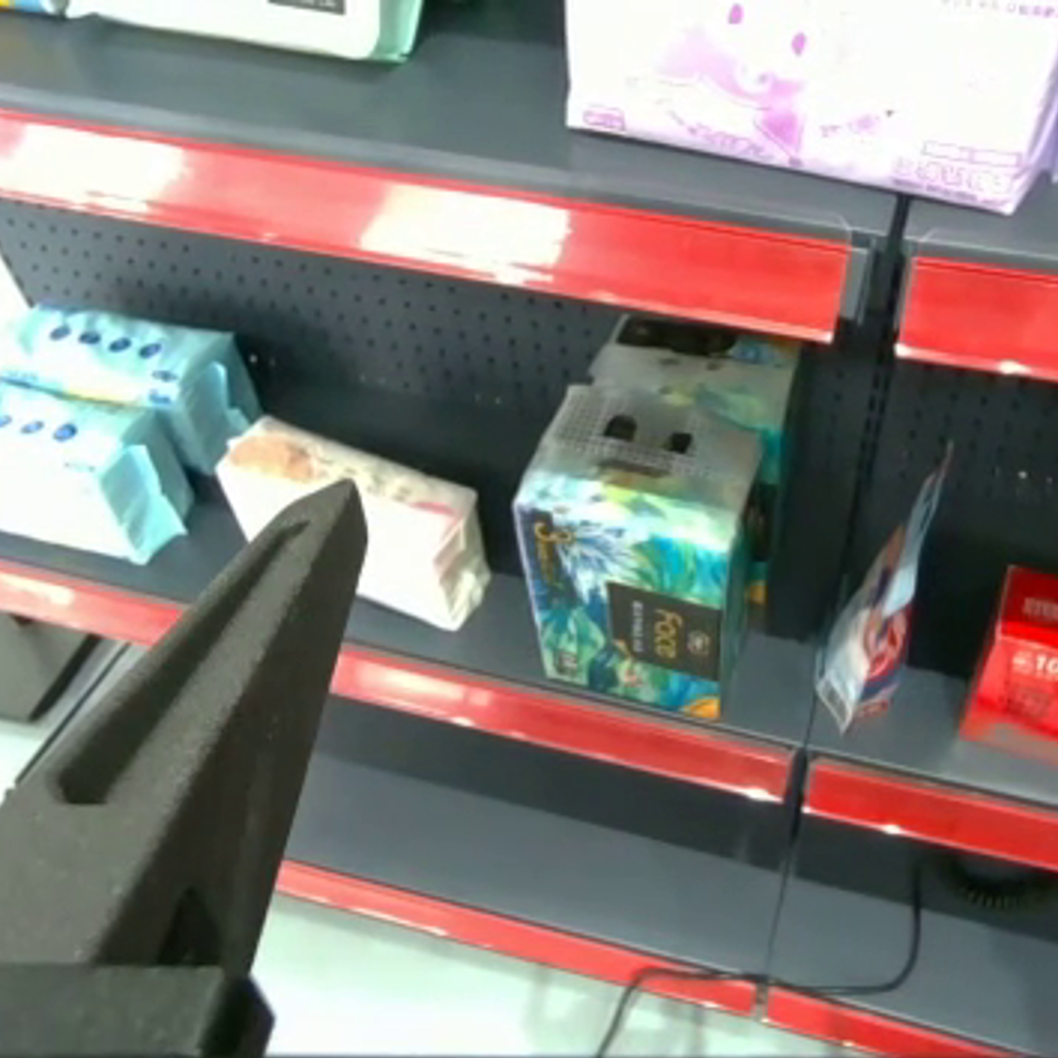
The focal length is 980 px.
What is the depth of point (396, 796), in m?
1.081
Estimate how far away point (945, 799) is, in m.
0.639
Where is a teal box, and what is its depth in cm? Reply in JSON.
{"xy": [635, 488], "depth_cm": 56.8}
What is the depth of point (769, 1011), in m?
0.978
